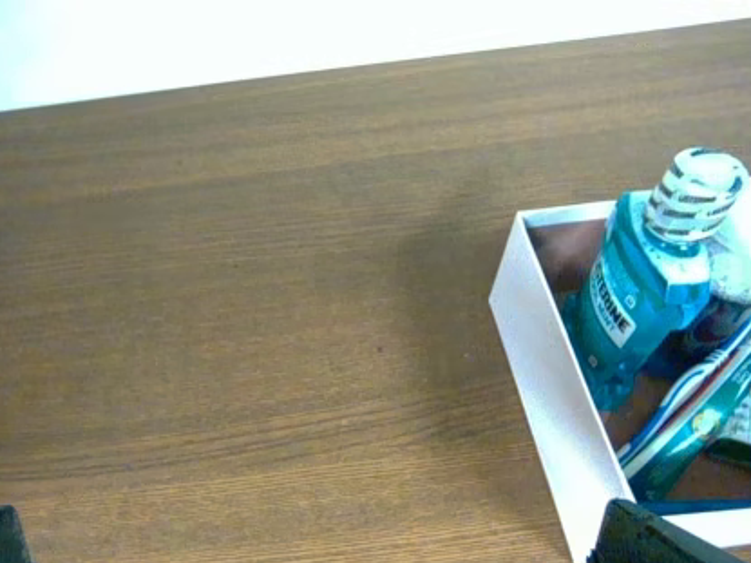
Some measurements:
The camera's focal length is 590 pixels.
<question>Report fingertip-to-toothpaste tube @ <659, 462> range.</question>
<answer>around 31.7 centimeters</answer>
<question>Which way should I jog the tool to line it up with the teal bottle, left or right?</question>
<answer>right</answer>
<question>How far forward must the end effector still travel before its fingertips come level with the teal bottle?</question>
<answer>around 20.0 centimeters</answer>
